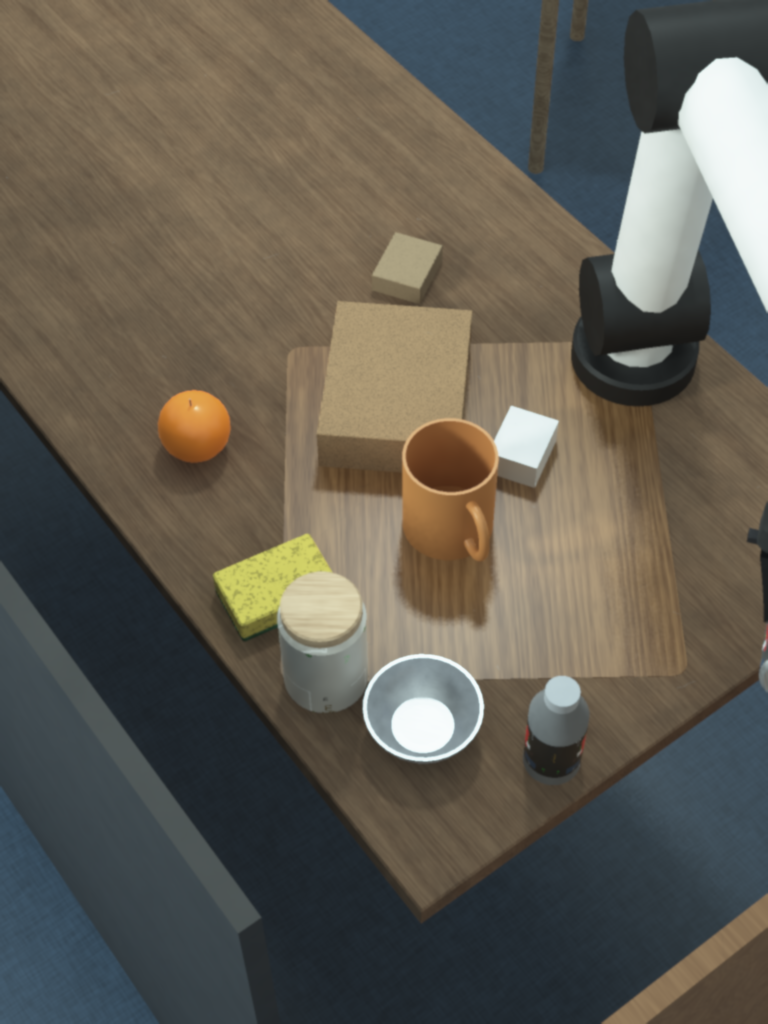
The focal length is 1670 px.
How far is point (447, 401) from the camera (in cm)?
169.9
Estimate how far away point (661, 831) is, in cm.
227.6
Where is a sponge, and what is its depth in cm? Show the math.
Pixel: (265, 584)
Edges: (225, 609), (327, 564)
Size in pixels = sqrt((327 - 225)^2 + (609 - 564)^2) = 111 px
Actual size ≈ 10.7 cm
Distance = focal length * actual size / size in pixels = 1670 * 10.7 / 111 = 161.0 cm
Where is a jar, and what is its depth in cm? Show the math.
Pixel: (323, 642)
Edges: (280, 647), (366, 637)
Size in pixels = sqrt((366 - 280)^2 + (647 - 637)^2) = 87 px
Actual size ≈ 7.7 cm
Distance = focal length * actual size / size in pixels = 1670 * 7.7 / 87 = 147.8 cm
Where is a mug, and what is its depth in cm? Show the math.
Pixel: (449, 468)
Edges: (442, 559), (453, 419)
Size in pixels = sqrt((453 - 442)^2 + (559 - 419)^2) = 140 px
Actual size ≈ 14.0 cm
Distance = focal length * actual size / size in pixels = 1670 * 14.0 / 140 = 167.0 cm
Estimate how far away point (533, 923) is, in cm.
220.2
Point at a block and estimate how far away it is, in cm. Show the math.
Pixel: (524, 445)
Edges: (512, 479), (534, 413)
Size in pixels = sqrt((534 - 512)^2 + (479 - 413)^2) = 70 px
Actual size ≈ 7.3 cm
Distance = focal length * actual size / size in pixels = 1670 * 7.3 / 70 = 174.2 cm
